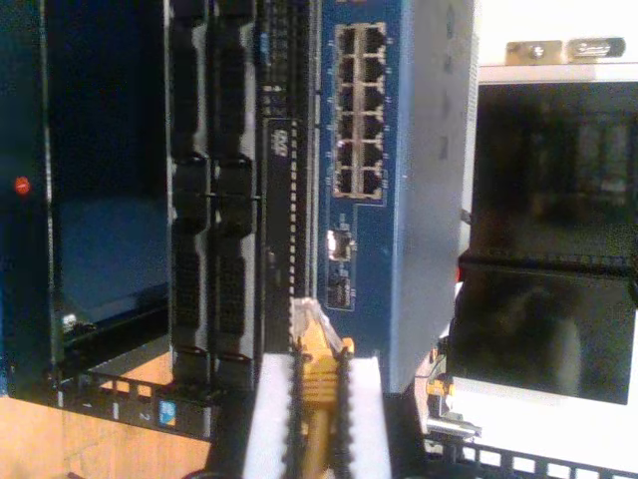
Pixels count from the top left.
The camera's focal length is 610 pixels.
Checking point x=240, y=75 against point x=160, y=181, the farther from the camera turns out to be point x=160, y=181.
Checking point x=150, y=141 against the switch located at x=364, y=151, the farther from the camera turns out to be point x=150, y=141.
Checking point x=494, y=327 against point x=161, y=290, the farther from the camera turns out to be point x=494, y=327.
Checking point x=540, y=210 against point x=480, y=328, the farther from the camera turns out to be point x=480, y=328.
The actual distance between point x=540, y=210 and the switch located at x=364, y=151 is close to 80.7 in.
